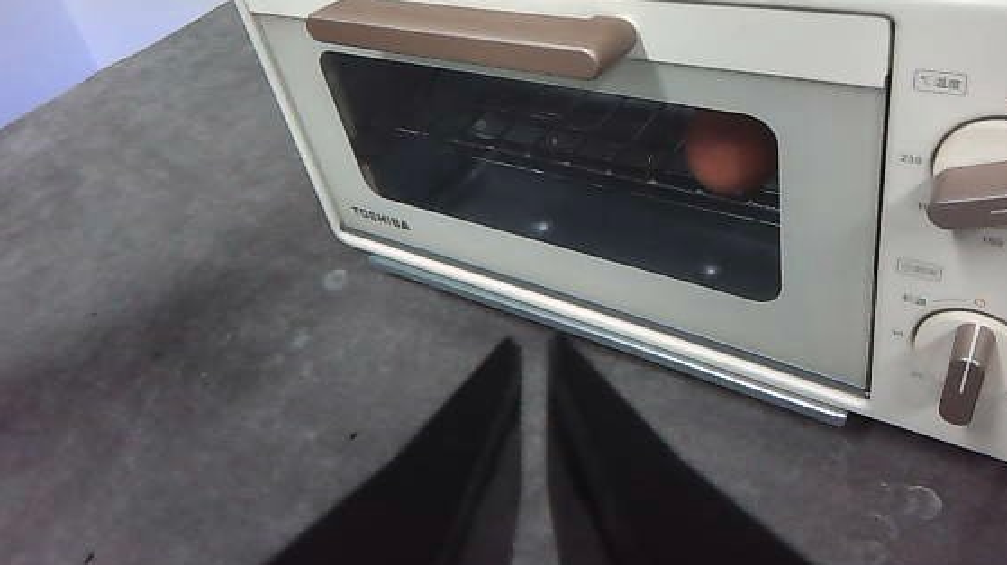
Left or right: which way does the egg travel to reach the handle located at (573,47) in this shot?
Left.
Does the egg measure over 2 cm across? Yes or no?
Yes.
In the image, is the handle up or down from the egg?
Up.
